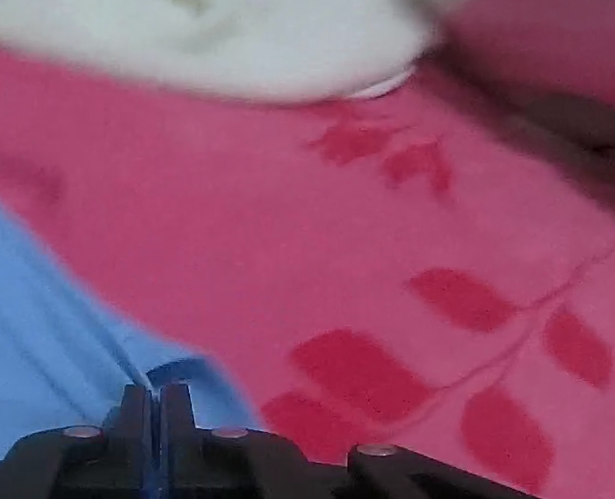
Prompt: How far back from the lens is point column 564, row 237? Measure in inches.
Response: 15.2

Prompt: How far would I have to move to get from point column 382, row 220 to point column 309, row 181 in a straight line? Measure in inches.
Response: 1.6

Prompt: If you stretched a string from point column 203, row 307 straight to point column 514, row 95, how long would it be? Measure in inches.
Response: 14.8

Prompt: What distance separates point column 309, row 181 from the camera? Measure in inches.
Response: 12.9

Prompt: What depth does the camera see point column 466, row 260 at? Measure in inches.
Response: 12.9

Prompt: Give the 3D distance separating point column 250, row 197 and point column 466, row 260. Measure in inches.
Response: 4.4

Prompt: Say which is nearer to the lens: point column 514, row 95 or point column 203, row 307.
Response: point column 203, row 307

